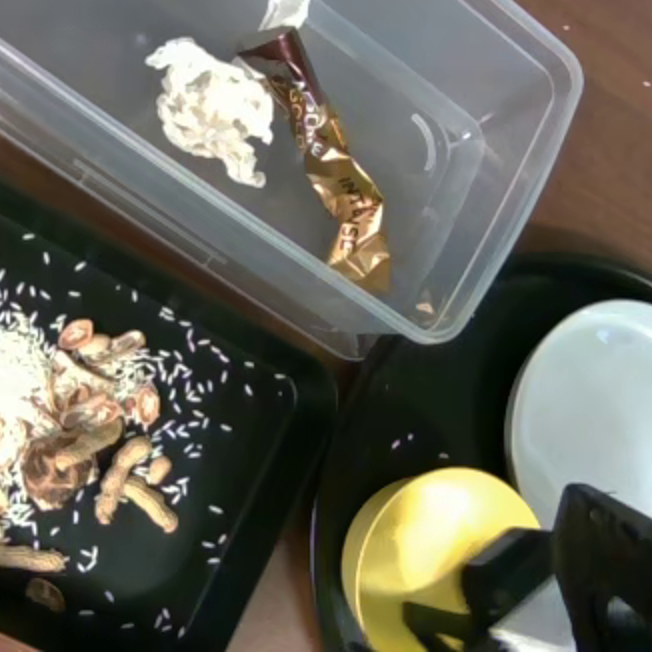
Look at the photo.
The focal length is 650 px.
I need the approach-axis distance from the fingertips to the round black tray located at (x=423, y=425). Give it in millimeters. 258 millimeters
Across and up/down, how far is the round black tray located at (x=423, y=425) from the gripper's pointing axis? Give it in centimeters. 11.2 centimeters right and 18.1 centimeters down
